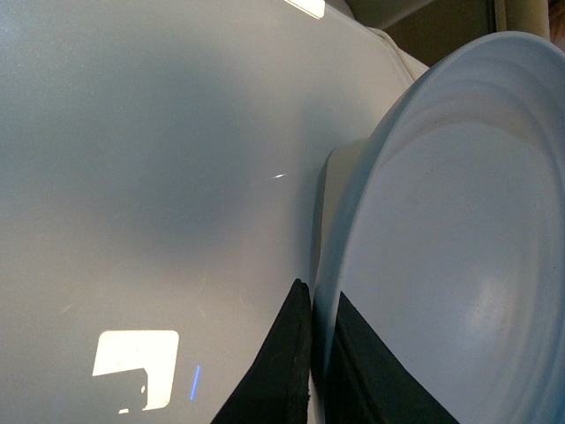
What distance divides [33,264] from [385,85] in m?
0.526

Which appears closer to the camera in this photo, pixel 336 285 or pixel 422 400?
pixel 422 400

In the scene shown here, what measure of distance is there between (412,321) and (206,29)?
38.5 centimetres

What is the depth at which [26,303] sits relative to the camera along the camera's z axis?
0.274 meters

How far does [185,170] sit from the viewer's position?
36.2 centimetres

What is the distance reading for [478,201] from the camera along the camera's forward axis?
0.154m

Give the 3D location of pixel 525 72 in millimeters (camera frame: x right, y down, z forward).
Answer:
(94, -56, 135)

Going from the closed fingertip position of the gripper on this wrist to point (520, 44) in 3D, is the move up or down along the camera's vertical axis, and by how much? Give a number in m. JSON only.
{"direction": "up", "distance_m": 0.080}

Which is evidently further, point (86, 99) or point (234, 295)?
point (234, 295)

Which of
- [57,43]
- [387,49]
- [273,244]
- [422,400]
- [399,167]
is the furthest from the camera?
[387,49]

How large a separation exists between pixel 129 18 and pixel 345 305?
1.239 ft

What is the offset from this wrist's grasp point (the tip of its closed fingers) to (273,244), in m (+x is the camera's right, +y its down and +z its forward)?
(-0.019, 0.010, 0.309)

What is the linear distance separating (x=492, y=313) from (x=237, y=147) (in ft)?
0.993

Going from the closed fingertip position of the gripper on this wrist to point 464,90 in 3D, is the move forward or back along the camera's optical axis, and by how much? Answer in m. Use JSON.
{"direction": "forward", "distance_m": 0.028}

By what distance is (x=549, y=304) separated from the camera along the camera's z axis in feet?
0.602

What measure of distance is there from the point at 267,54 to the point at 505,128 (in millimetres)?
351

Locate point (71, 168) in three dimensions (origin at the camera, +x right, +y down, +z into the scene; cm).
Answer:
(-18.2, -4.2, 30.3)

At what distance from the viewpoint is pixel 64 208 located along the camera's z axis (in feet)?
0.972

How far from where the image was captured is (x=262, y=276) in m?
0.398

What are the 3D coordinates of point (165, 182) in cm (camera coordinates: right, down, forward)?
(-11.5, -3.4, 34.8)

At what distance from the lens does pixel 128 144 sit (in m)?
0.332

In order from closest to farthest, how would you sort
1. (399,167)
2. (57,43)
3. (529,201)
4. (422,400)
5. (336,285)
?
(422,400)
(336,285)
(399,167)
(529,201)
(57,43)

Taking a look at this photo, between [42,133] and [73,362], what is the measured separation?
192mm

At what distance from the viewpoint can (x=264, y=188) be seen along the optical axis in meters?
0.412

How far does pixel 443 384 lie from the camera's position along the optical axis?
153 mm

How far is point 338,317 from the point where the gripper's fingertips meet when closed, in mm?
20
